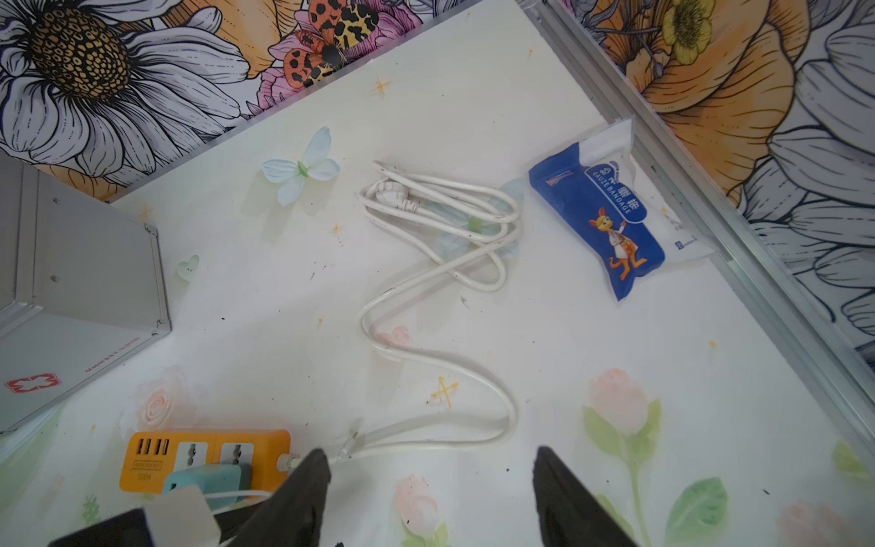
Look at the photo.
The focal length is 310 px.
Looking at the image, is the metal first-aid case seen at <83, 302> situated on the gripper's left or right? left
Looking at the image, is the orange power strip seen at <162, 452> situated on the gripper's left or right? left
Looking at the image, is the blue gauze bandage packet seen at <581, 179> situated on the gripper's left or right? right
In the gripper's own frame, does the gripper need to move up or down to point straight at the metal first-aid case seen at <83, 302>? down
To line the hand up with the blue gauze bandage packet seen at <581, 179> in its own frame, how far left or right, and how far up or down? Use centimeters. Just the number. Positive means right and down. 13.9, -4.4
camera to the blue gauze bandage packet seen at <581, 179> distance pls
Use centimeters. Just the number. 28.3
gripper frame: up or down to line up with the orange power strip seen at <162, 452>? down
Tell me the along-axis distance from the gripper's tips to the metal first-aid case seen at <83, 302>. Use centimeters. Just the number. 19.2
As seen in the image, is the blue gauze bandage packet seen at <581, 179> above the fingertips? yes
